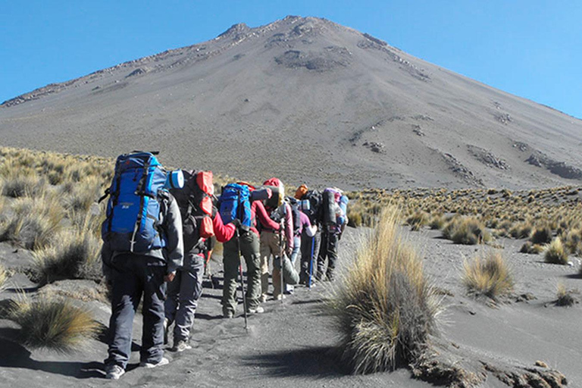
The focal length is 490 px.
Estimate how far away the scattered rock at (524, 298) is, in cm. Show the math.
Edge pixels: (515, 301), (535, 296)
Physical span ≈ 34.5 cm
Span in pixels = √((535 − 515)² + (301 − 296)²) = 21 px
Depth = focal length × physical span ÷ span in pixels = 490 × 34.5 ÷ 21 = 805.0 cm
